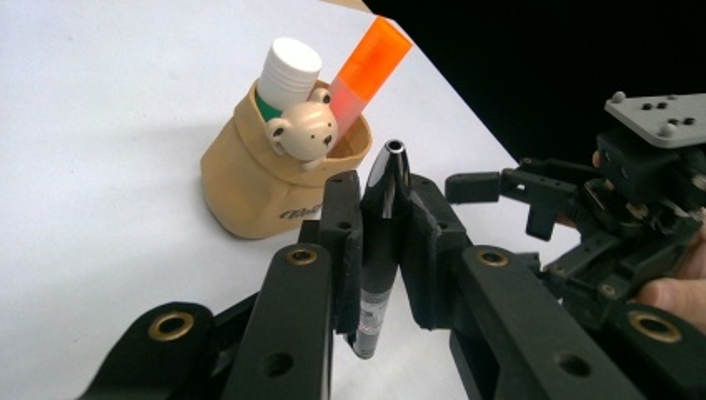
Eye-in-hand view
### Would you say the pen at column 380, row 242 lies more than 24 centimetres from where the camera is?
No

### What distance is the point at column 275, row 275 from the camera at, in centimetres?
Close to 6.8 centimetres.

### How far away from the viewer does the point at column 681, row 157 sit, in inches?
About 7.4 inches.

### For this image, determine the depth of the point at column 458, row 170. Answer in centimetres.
I'd estimate 41.9 centimetres.

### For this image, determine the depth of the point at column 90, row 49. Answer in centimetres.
It's 24.4 centimetres away.

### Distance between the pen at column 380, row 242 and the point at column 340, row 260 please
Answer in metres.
roughly 0.019 metres

